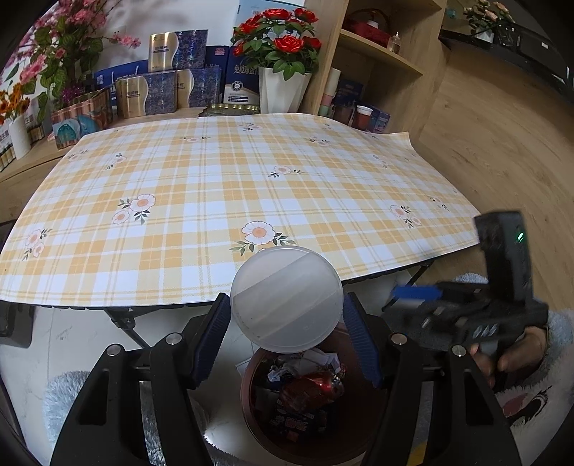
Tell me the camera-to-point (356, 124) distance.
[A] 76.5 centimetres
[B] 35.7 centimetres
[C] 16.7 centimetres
A
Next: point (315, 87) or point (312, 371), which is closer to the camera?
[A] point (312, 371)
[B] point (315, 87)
A
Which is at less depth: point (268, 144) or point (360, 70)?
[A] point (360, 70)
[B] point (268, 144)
B
